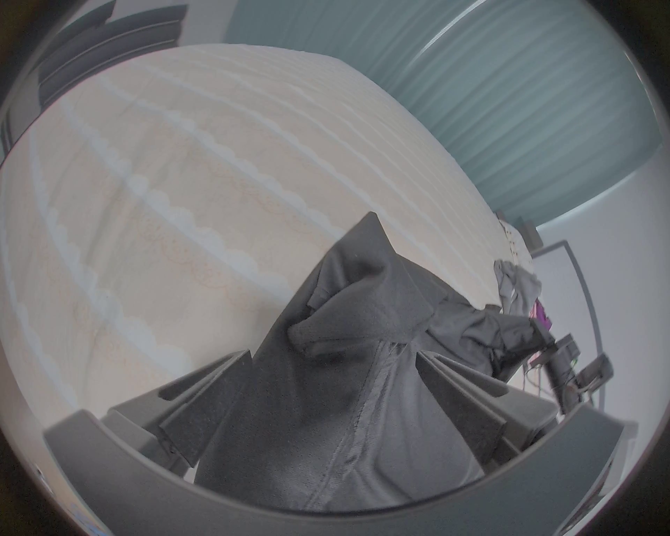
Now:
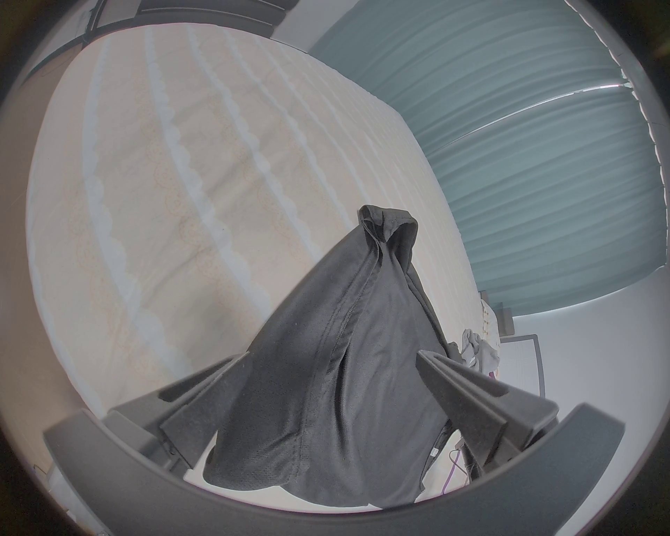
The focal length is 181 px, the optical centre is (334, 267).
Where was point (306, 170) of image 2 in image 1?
[201, 158]
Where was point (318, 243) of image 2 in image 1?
[238, 247]
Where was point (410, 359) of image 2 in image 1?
[439, 336]
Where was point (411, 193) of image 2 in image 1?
[377, 128]
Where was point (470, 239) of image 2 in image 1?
[467, 159]
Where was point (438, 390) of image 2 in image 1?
on the gripper
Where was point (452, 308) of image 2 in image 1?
[473, 243]
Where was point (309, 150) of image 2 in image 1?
[203, 133]
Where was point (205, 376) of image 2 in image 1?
on the gripper
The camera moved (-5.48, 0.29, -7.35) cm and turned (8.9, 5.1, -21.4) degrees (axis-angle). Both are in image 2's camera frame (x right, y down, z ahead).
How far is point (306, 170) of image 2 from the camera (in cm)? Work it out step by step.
Same point in image 1: (201, 158)
Lens distortion: too large to triangulate
Depth ≈ 20.3 cm
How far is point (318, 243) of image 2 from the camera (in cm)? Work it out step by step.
Same point in image 1: (238, 247)
Lens distortion: too large to triangulate
Depth ≈ 19.0 cm
